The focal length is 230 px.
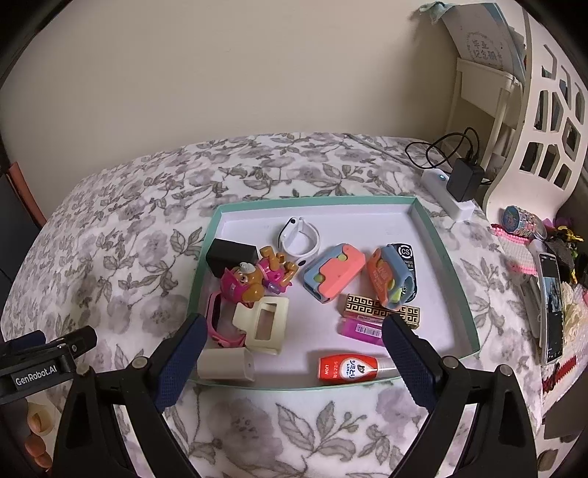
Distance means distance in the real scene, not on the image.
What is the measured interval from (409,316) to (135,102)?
0.810 m

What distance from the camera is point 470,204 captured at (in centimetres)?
28.0

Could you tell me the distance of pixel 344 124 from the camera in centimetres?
50.7

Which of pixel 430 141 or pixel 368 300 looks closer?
pixel 368 300

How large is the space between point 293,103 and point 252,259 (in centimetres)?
45.3

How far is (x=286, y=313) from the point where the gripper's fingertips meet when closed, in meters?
0.068

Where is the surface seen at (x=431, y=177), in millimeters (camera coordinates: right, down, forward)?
(244, -132, 327)

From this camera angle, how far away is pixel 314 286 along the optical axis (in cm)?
22.1

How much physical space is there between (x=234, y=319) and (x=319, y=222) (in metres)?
0.175

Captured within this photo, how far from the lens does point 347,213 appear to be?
30.7 centimetres

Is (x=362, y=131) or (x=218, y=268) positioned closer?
(x=218, y=268)

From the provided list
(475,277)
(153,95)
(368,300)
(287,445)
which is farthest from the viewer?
(153,95)

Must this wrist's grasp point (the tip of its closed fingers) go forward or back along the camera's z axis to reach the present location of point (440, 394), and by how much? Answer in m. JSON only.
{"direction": "back", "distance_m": 0.077}

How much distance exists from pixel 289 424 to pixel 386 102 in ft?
2.164

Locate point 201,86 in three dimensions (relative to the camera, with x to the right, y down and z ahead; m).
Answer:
(-0.235, -0.427, 0.429)

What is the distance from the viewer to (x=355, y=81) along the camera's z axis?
418 millimetres

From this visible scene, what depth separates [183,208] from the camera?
13.73 inches

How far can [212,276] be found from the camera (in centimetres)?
25.7

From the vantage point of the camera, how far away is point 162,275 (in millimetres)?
265

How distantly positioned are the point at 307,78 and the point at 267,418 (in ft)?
2.057

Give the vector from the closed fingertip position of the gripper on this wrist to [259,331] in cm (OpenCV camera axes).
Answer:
(-3.1, 3.3, 6.1)

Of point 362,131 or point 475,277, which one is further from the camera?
point 362,131

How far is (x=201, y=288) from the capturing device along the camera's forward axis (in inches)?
9.21

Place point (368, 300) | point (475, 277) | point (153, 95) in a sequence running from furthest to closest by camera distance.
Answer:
1. point (153, 95)
2. point (475, 277)
3. point (368, 300)

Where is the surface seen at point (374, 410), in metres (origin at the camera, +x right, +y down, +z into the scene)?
(0.074, 0.142, 0.156)

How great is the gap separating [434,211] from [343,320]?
241 mm

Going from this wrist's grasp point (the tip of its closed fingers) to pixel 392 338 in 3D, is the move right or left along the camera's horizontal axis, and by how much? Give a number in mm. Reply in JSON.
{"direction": "right", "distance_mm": 47}
